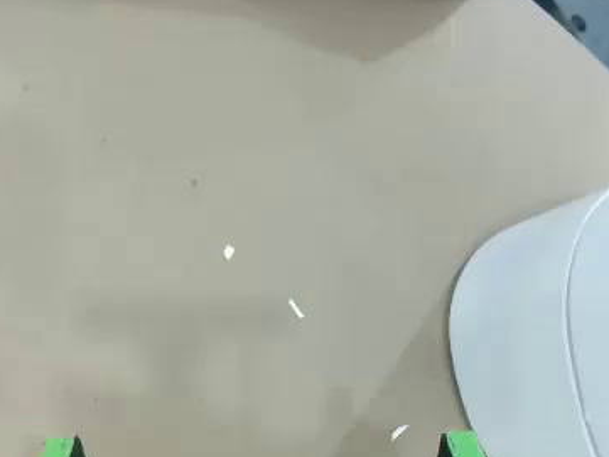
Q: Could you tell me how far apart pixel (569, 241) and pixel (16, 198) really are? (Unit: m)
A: That's roughly 0.215 m.
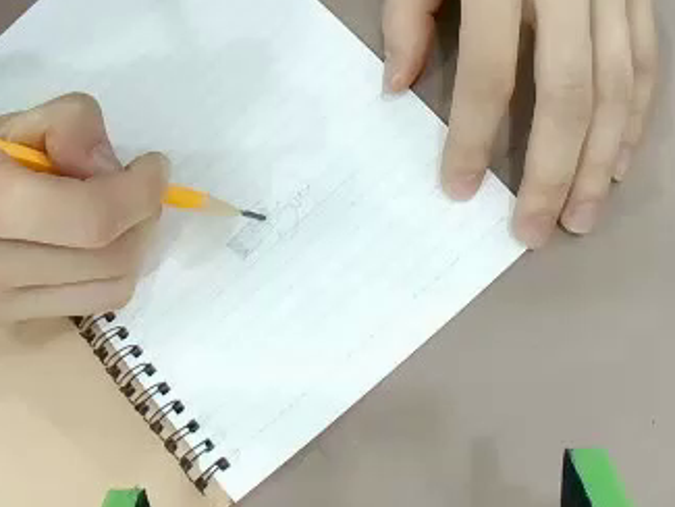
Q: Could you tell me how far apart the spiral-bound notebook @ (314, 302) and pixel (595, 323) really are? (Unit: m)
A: That's roughly 0.094 m.
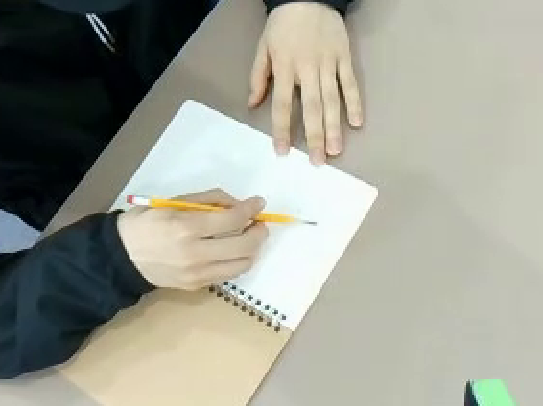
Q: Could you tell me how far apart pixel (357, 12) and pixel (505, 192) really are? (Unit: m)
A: That's roughly 0.228 m.
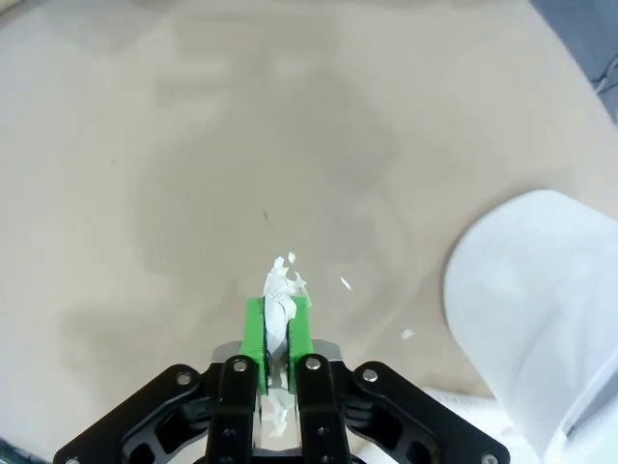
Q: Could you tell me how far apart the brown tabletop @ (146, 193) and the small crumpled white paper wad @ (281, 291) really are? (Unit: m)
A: That's roughly 0.094 m.
